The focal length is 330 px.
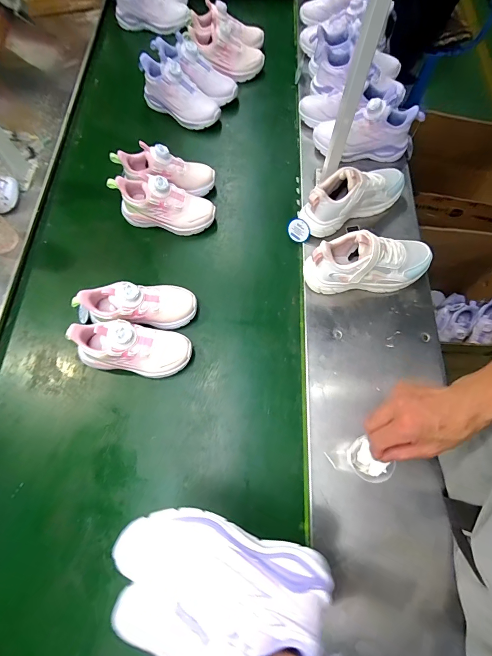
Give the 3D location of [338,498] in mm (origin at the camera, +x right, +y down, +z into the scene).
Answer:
(141, 259, 496)

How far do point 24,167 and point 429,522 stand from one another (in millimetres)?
1019

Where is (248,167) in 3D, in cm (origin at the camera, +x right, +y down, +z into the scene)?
(0.7, -37.7, 76.7)

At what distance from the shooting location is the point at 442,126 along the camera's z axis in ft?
3.875

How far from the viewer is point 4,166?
67.2 cm

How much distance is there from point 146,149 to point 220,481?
632mm

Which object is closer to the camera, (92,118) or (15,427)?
(15,427)

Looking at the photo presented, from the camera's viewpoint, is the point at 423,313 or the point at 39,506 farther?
the point at 423,313

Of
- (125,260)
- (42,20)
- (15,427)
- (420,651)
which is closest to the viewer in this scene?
(420,651)

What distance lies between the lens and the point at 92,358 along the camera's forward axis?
1.791 ft

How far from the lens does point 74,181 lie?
75.8 cm

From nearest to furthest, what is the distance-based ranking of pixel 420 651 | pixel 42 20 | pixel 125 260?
1. pixel 420 651
2. pixel 125 260
3. pixel 42 20

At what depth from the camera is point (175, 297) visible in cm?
59.4

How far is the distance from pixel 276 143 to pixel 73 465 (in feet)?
2.660

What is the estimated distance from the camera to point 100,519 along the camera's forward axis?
50.3 centimetres

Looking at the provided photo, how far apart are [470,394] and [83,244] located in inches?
28.75

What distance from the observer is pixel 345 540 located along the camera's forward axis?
0.480 meters

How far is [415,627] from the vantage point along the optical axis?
451 mm

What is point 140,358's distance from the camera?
0.542 meters

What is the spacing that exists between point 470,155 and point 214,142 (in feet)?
3.695

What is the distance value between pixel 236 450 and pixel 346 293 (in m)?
0.346

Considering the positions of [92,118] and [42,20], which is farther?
[42,20]

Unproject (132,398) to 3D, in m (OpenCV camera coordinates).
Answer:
(-0.200, 0.124, 0.576)
